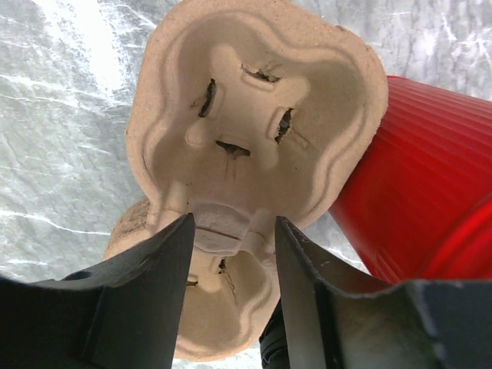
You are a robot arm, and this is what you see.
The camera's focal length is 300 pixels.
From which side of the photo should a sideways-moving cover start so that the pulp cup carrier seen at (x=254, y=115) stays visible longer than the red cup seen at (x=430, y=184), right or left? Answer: right
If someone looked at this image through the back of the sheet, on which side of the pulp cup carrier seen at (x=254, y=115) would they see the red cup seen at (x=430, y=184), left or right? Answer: left
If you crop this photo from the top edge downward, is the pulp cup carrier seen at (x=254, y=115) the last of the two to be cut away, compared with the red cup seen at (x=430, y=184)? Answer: no
